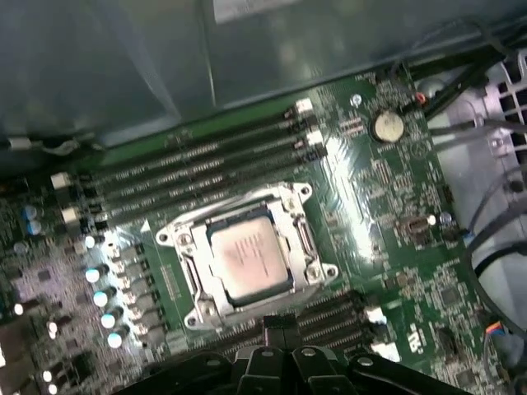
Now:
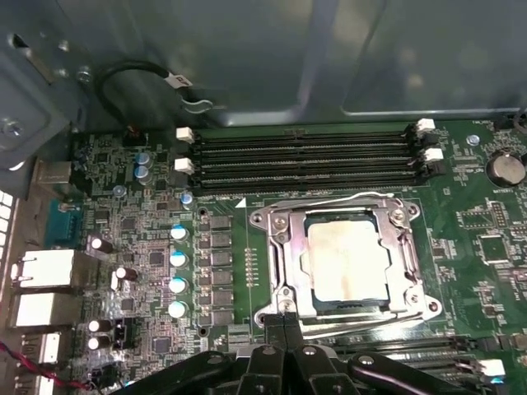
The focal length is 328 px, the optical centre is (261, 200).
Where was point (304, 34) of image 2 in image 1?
[136, 81]
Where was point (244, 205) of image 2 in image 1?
[147, 227]
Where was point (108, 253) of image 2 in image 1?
[36, 307]
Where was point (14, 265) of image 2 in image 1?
out of view
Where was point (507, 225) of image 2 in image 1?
[390, 181]
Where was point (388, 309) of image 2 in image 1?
[293, 287]
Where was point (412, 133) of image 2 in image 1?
[293, 115]
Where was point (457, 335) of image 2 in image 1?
[352, 289]
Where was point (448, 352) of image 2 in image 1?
[345, 305]
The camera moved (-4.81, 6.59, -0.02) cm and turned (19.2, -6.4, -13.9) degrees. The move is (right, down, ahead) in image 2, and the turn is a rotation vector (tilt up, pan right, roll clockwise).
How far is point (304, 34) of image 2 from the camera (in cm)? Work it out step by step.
Same point in image 1: (136, 81)
Lens distortion: small
Corrected for the turn = (136, 81) rotated by (-19.2, 6.4, 13.9) degrees = (200, 177)
Disparity in y = 177 - 34 = 143 px
Pixels from centre = 177 - 200 = -23 px
Depth = (focal length * move down - pixels from centre * move ahead) / disparity = (328 * 6.59 - (-23) * (-0.02)) / 143 = (2161.52 - 0.46) / 143 = 2161.06 / 143 = 15.1 cm
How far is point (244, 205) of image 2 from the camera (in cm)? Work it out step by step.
Same point in image 1: (147, 227)
Lens distortion: small
Corrected for the turn = (147, 227) rotated by (-19.2, 6.4, 13.9) degrees = (163, 315)
Disparity in y = 315 - 205 = 110 px
Pixels from centre = 315 - 200 = 115 px
Depth = (focal length * move down - pixels from centre * move ahead) / disparity = (328 * 6.59 - 115 * (-0.02)) / 110 = (2161.52 - (-2.3)) / 110 = 2163.82 / 110 = 19.7 cm
